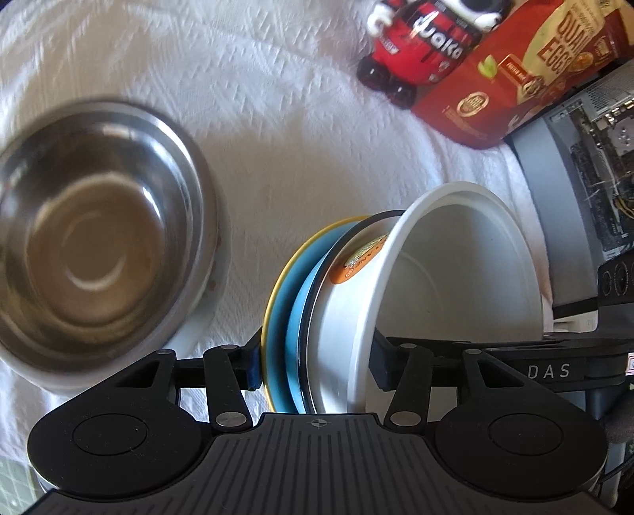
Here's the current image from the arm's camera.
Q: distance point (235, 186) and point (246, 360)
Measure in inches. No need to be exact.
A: 6
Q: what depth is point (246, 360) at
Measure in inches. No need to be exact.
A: 4
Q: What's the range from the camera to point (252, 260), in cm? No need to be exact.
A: 21
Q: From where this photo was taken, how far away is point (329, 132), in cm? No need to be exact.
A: 28
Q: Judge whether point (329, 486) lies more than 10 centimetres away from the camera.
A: Nope
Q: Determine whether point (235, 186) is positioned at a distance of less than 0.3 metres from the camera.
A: Yep
